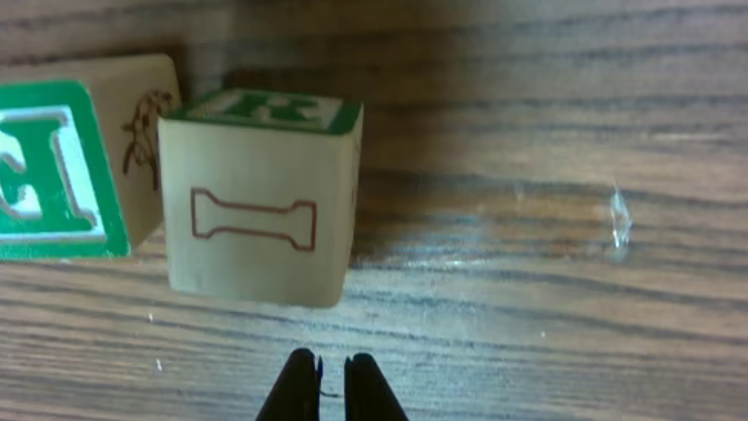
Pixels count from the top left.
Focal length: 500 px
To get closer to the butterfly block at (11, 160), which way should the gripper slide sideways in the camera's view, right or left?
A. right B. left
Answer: B.
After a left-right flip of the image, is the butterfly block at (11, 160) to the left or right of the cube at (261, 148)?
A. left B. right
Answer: B.
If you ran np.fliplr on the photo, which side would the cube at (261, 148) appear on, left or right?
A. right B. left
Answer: A.
